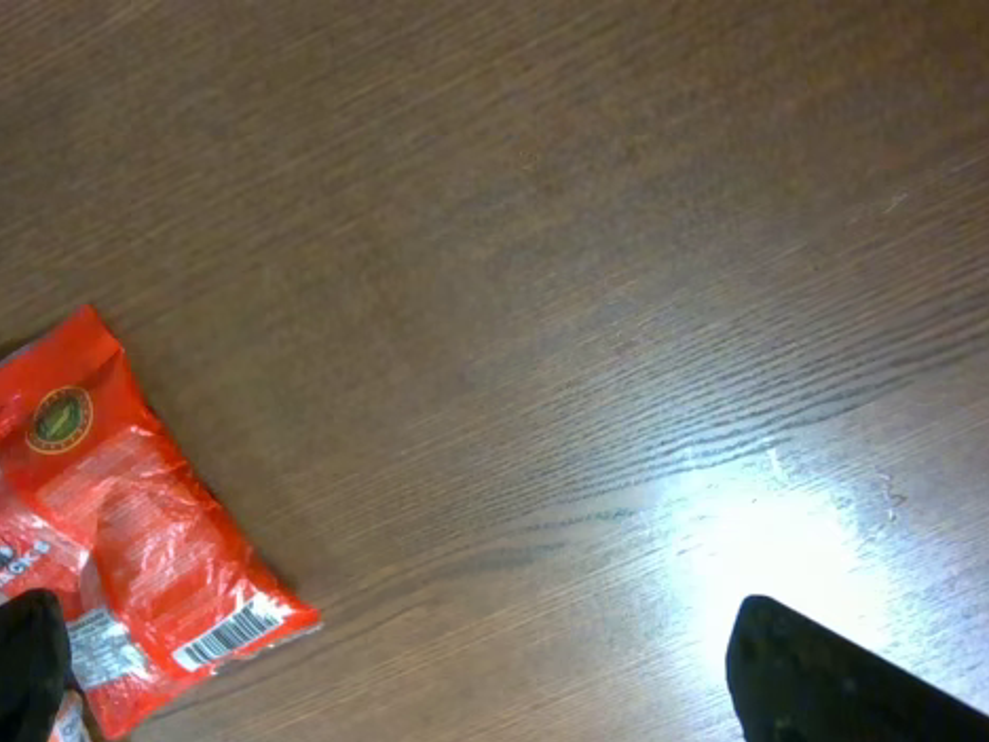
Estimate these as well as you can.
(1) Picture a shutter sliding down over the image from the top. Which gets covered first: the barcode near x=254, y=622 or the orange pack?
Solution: the orange pack
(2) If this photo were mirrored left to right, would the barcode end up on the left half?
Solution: no
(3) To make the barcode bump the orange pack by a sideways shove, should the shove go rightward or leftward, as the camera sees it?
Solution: leftward
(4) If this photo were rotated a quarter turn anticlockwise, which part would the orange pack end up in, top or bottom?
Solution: bottom
